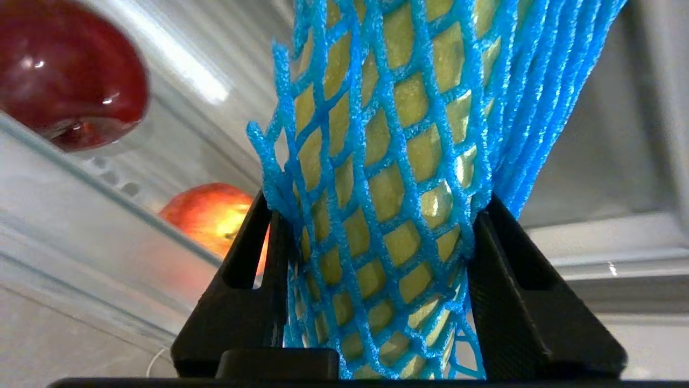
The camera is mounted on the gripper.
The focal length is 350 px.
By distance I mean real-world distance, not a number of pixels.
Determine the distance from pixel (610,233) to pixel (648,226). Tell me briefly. 2.7 cm or so.
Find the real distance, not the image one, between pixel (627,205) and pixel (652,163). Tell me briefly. 4.0 cm or so.
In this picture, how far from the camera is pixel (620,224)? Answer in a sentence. Pixel (620,224) sits about 29.7 cm away.
